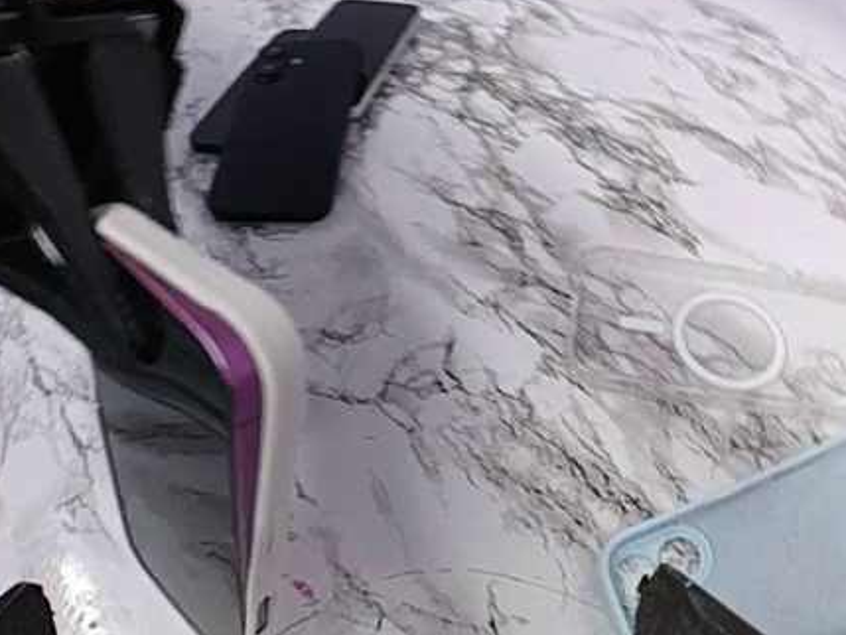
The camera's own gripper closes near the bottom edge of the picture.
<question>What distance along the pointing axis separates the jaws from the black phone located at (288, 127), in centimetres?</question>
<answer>32.8 centimetres</answer>
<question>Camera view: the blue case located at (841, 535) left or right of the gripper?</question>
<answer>right</answer>
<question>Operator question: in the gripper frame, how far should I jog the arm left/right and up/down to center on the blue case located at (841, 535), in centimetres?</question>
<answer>18.9 centimetres to the right / 8.4 centimetres down</answer>
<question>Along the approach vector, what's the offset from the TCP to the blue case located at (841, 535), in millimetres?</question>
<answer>74 millimetres</answer>
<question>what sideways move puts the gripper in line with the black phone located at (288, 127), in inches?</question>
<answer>1.2 inches to the left</answer>
